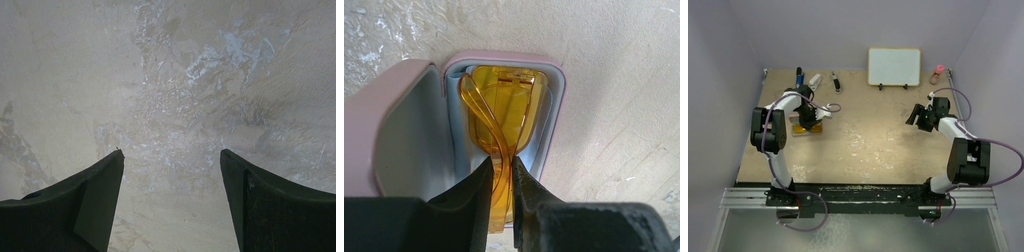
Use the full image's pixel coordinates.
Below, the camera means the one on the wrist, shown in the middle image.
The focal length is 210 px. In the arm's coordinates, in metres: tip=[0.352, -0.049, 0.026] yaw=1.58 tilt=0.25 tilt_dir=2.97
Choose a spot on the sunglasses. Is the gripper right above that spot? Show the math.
Sunglasses: at (504, 113)
Going straight down, the gripper lands at: (503, 162)
Offset right in the picture: about 0.002 m
Offset up in the picture: about 0.037 m
Picture right, in the arm's axes = (cos(yaw), sin(yaw)) = (cos(1.58), sin(1.58)) = (-0.009, 1.000)
Picture up, in the arm's axes = (-sin(yaw), cos(yaw)) = (-1.000, -0.009)
Move = offset right * picture right + offset up * picture up = 0.002 * (-0.009, 1.000) + 0.037 * (-1.000, -0.009) = (-0.037, 0.002) m
New position = tip + move = (0.352, -0.049) + (-0.037, 0.002) = (0.315, -0.047) m
Distance to move = sqrt((-0.037)^2 + 0.002^2) = 0.037 m
Lined up (within 0.02 m)? 0.037 >= 0.02, so no
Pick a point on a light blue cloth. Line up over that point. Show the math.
Light blue cloth: at (459, 141)
Going straight down, the gripper lands at: (503, 162)
Offset right in the picture: about -0.031 m
Offset up in the picture: about 0.012 m
Picture right, in the arm's axes = (cos(yaw), sin(yaw)) = (cos(1.58), sin(1.58)) = (-0.009, 1.000)
Picture up, in the arm's axes = (-sin(yaw), cos(yaw)) = (-1.000, -0.009)
Move = offset right * picture right + offset up * picture up = -0.031 * (-0.009, 1.000) + 0.012 * (-1.000, -0.009) = (-0.012, -0.031) m
New position = tip + move = (0.352, -0.049) + (-0.012, -0.031) = (0.340, -0.080) m
Distance to move = sqrt((-0.012)^2 + (-0.031)^2) = 0.033 m
Already lined up (within 0.02 m)? 0.033 >= 0.02, so no
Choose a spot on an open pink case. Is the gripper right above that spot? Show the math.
Open pink case: at (557, 105)
Going straight down, the gripper lands at: (503, 162)
Offset right in the picture: about 0.038 m
Offset up in the picture: about 0.038 m
Picture right, in the arm's axes = (cos(yaw), sin(yaw)) = (cos(1.58), sin(1.58)) = (-0.009, 1.000)
Picture up, in the arm's axes = (-sin(yaw), cos(yaw)) = (-1.000, -0.009)
Move = offset right * picture right + offset up * picture up = 0.038 * (-0.009, 1.000) + 0.038 * (-1.000, -0.009) = (-0.038, 0.038) m
New position = tip + move = (0.352, -0.049) + (-0.038, 0.038) = (0.314, -0.011) m
Distance to move = sqrt((-0.038)^2 + 0.038^2) = 0.054 m
Lined up (within 0.02 m)? 0.054 >= 0.02, so no
